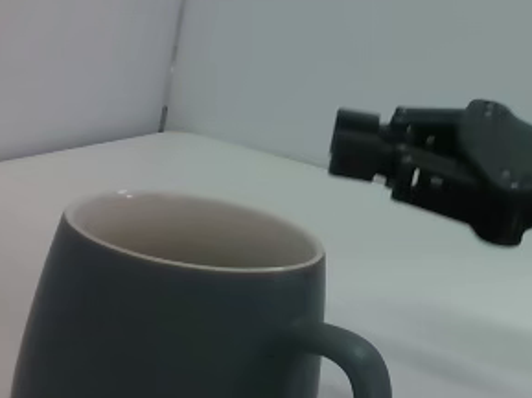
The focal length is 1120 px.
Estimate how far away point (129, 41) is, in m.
0.86
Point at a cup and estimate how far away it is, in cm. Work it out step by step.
Location: (164, 389)
Endpoints: (17, 369), (385, 369)
Size in pixels = 385 − 17 = 368 px
Real size ≈ 11.2 cm
Distance = focal length × real size / size in pixels = 1120 × 11.2 / 368 = 34.1 cm
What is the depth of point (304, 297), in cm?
33.9
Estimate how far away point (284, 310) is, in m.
0.33
